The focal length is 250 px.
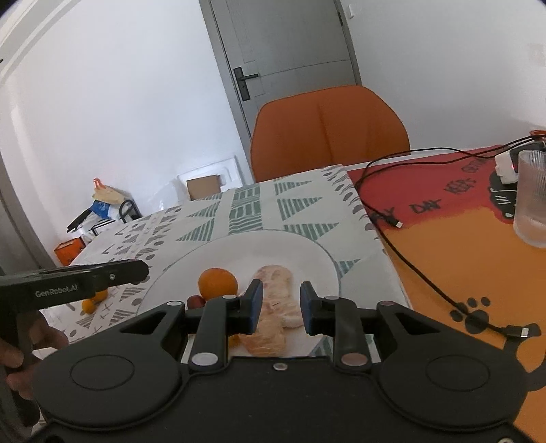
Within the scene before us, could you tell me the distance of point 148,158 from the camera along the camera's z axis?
169.2 centimetres

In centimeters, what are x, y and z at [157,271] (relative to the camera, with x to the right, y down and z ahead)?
(-19.0, 7.0, 35.5)

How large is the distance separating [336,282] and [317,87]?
1626 mm

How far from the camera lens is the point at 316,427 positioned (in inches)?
1.41

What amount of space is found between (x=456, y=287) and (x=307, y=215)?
0.236 metres

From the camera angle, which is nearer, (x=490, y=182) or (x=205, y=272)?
(x=205, y=272)

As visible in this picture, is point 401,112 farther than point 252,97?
No

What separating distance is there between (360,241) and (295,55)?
5.159 feet

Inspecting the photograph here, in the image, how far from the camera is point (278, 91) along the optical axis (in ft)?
4.946

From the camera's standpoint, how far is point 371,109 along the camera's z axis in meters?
0.690

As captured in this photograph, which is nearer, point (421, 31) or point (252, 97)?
point (421, 31)

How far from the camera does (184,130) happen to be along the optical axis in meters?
1.613

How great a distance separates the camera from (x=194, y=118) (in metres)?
1.576

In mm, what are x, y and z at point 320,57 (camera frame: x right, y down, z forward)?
(258, -1102, 1395)

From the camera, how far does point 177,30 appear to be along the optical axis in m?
1.236

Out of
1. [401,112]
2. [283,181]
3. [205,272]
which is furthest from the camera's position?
[401,112]

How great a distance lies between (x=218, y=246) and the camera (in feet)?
1.009

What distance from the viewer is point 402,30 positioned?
0.747 m

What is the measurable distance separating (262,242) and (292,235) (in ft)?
0.132

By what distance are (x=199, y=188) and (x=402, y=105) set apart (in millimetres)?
1430

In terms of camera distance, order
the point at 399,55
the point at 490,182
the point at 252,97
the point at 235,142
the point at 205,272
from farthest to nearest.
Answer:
the point at 235,142
the point at 252,97
the point at 399,55
the point at 490,182
the point at 205,272

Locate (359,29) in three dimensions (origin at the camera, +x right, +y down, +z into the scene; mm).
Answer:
(473, -1178, 1136)

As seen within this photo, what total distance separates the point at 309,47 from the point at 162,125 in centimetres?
114.5
